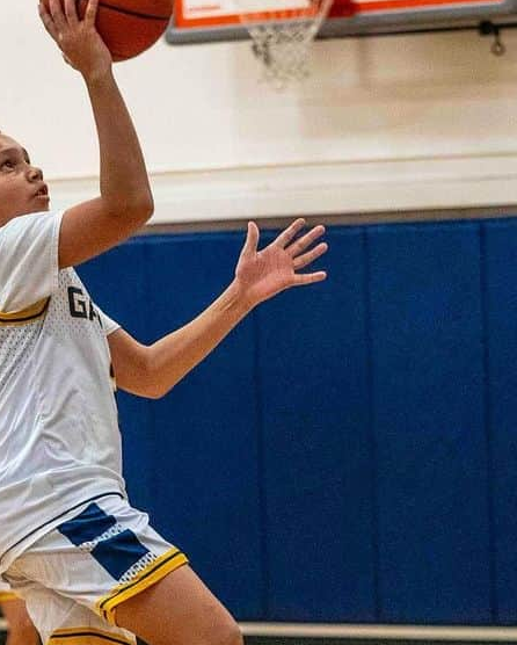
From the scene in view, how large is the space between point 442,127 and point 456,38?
17.0 inches

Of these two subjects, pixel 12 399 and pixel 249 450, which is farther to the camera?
pixel 249 450

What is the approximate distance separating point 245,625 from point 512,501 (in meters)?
1.56

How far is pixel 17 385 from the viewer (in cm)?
397

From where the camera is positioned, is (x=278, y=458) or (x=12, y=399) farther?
(x=278, y=458)

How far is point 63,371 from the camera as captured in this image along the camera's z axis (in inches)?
156

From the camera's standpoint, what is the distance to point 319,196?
1111 centimetres

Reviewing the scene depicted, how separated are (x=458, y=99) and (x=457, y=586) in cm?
238

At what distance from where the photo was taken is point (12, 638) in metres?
7.96

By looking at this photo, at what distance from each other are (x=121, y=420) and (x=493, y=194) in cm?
229

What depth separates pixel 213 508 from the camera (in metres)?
11.3

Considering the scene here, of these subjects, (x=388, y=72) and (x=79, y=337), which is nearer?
(x=79, y=337)

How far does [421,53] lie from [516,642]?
2916 mm

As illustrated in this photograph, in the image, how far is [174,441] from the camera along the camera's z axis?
37.4ft

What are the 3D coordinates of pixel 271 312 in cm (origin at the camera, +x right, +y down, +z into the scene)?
(7, -5, 1113)

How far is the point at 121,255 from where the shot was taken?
1136cm

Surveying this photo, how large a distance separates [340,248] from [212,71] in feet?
3.86

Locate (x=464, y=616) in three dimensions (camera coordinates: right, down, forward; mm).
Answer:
(1012, 1445, 10895)

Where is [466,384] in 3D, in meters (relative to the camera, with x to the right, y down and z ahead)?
(1.01, 0.30, 10.82)

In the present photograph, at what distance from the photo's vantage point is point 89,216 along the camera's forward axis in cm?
380

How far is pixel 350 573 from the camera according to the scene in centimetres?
1109
